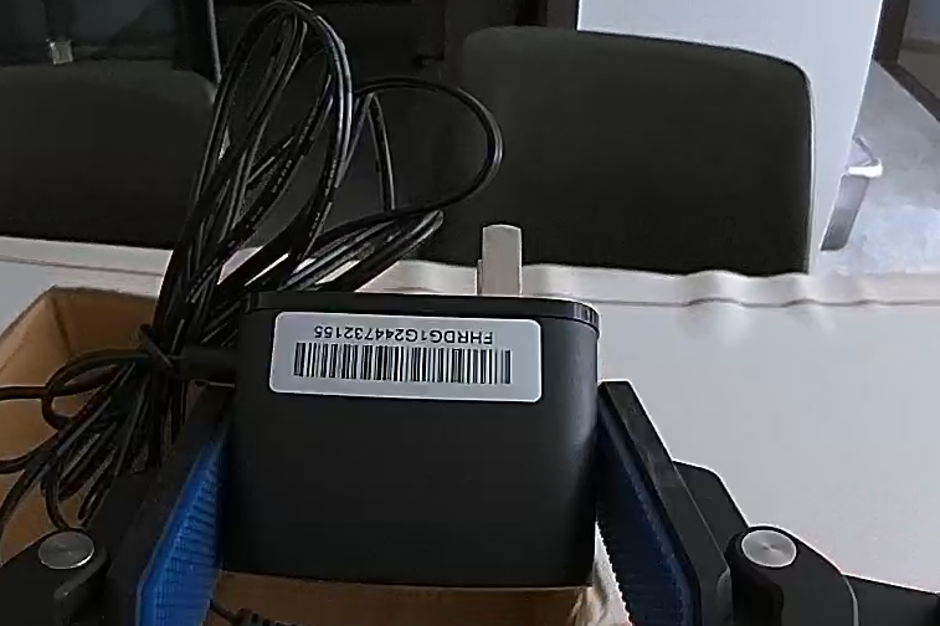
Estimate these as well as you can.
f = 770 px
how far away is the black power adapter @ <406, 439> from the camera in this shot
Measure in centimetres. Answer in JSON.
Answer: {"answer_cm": 10.0}
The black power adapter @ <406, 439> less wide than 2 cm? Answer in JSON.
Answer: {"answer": false}
